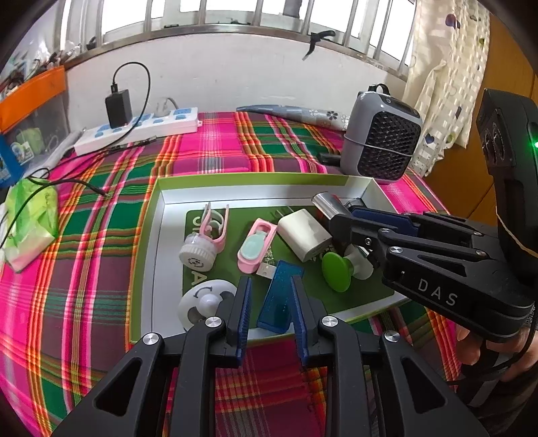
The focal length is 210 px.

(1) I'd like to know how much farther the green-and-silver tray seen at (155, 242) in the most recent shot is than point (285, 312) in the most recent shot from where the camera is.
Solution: about 3.1 centimetres
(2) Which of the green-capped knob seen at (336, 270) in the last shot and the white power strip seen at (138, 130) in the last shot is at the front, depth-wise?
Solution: the green-capped knob
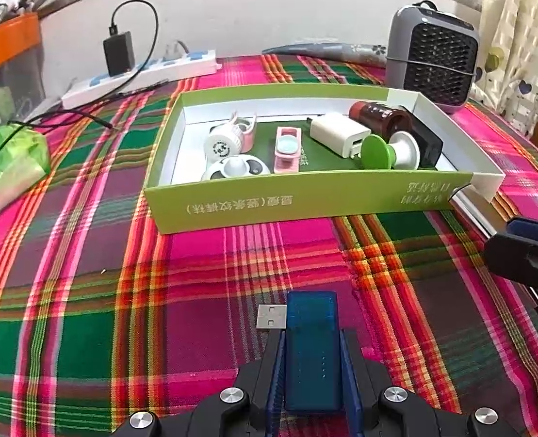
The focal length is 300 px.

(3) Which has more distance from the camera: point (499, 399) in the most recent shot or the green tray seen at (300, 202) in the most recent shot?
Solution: the green tray seen at (300, 202) in the most recent shot
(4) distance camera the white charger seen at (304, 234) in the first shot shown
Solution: about 17.1 centimetres
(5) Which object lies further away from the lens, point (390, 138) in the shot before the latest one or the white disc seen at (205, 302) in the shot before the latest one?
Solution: point (390, 138) in the shot before the latest one
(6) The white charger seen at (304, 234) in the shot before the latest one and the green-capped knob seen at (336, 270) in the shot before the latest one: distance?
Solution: about 4.1 centimetres
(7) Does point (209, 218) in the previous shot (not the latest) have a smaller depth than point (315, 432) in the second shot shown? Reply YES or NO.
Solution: NO
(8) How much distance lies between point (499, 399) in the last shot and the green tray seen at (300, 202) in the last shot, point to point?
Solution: about 15.3 centimetres
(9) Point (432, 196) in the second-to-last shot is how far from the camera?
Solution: about 30.9 centimetres
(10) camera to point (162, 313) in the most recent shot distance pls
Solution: about 13.7 centimetres
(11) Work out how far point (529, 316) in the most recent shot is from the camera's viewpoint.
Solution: about 12.2 centimetres
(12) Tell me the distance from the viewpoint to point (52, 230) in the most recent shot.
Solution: about 18.5 centimetres
